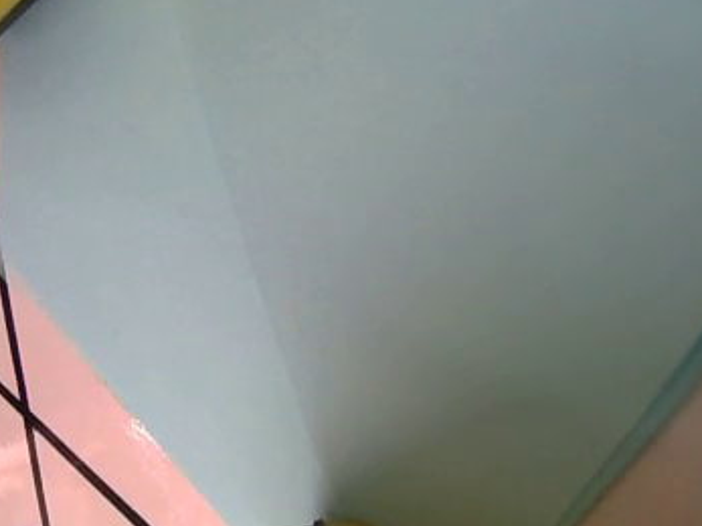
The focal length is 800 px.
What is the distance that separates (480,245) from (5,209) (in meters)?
0.10

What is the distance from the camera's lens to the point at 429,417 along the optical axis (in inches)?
3.01

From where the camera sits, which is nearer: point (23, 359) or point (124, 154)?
point (124, 154)

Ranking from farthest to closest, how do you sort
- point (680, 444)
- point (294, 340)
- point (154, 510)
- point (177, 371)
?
point (154, 510) > point (177, 371) > point (294, 340) > point (680, 444)

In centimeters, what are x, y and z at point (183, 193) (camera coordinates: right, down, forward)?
(-2.0, -0.8, 9.3)

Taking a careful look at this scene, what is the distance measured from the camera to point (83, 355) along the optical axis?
0.13m

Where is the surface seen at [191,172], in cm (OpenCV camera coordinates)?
(-1.8, -1.0, 9.1)

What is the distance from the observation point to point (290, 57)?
0.07m

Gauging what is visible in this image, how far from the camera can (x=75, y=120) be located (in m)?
0.11

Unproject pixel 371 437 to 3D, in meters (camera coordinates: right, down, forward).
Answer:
(0.002, 0.018, 0.084)

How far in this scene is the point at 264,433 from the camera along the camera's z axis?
0.321 ft

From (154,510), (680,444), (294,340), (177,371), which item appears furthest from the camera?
(154,510)

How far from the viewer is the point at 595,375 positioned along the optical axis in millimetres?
62

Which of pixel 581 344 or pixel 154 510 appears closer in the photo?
pixel 581 344

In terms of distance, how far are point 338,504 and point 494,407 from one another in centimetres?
3.0

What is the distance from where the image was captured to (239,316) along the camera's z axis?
0.307ft

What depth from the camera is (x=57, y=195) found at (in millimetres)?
117

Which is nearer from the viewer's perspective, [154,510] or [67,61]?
[67,61]

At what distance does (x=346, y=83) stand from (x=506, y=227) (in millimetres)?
19

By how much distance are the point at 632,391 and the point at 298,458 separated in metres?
0.04

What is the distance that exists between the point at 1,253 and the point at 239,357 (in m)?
0.07

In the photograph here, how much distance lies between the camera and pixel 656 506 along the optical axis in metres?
0.06

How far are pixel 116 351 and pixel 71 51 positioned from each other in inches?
1.76
